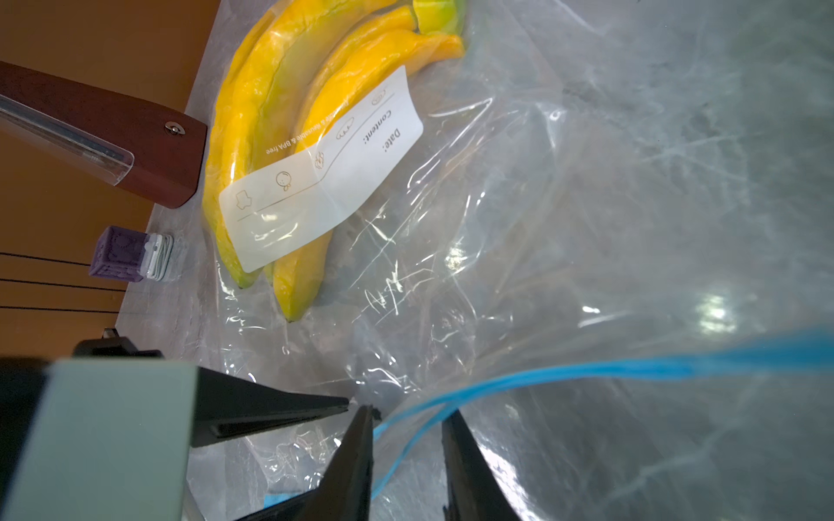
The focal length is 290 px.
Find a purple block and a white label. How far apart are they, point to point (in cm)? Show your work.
Purple block: pixel (120, 246), depth ≈ 41.5 cm
White label: pixel (291, 201), depth ≈ 16.2 cm
Gap in the image plane ≈ 34.5 cm
Depth gap = 41.5 - 16.2 = 25.3 cm
Distance = √(gap in the image plane² + depth gap²) = √(34.5² + 25.3²) = 42.8 cm
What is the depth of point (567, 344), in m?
0.116
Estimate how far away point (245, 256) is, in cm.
16.3
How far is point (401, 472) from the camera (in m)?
0.145
